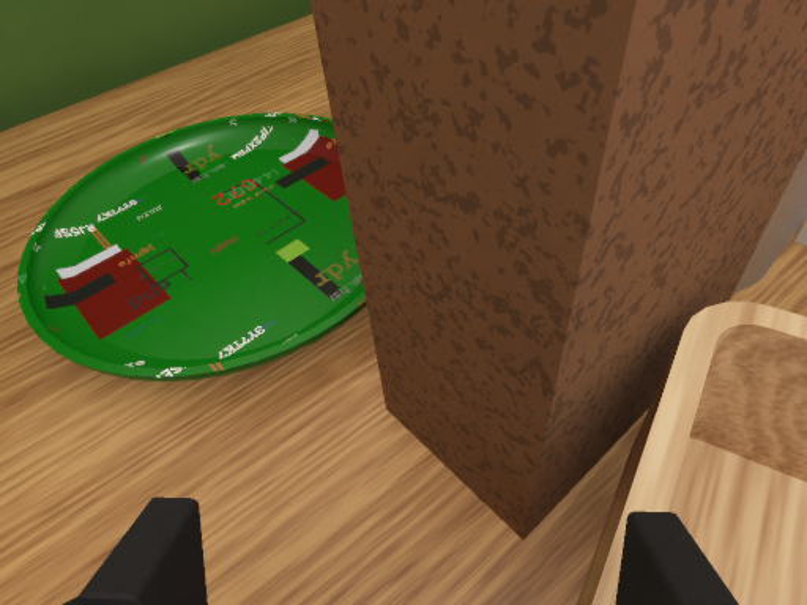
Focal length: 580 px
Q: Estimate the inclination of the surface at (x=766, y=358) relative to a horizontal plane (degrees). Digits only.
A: 90
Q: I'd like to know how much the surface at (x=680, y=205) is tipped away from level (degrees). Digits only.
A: 90
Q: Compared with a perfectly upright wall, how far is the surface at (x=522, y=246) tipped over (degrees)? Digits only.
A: 0
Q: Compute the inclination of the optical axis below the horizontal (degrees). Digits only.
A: 48
